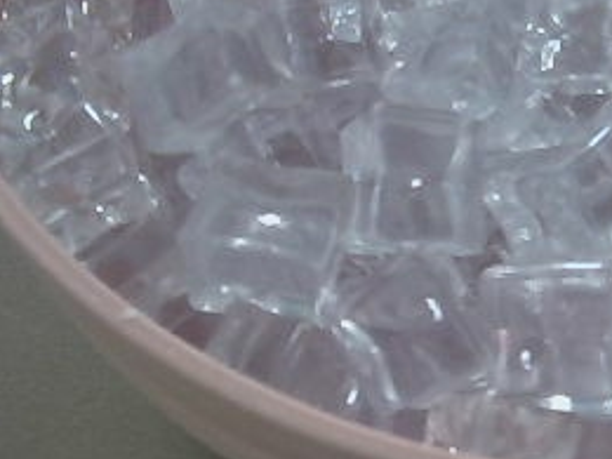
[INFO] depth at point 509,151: 7.9 inches
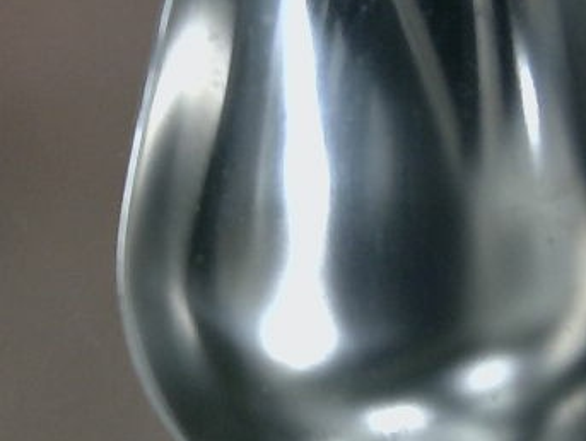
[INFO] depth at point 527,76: 5.7 inches
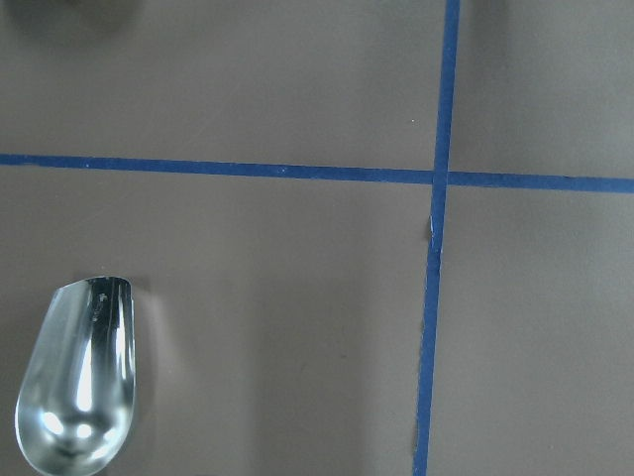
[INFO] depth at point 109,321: 14.3 inches
